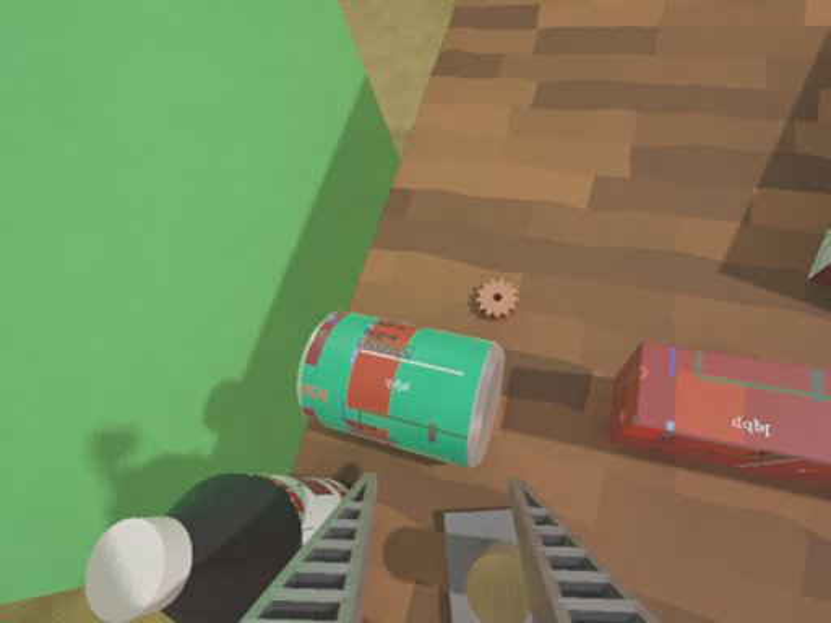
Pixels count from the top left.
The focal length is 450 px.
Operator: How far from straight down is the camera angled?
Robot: 25°
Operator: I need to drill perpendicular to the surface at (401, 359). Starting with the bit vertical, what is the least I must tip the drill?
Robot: 13°
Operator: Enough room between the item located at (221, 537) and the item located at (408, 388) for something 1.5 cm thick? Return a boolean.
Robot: true
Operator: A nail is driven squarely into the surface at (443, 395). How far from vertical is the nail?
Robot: 9°
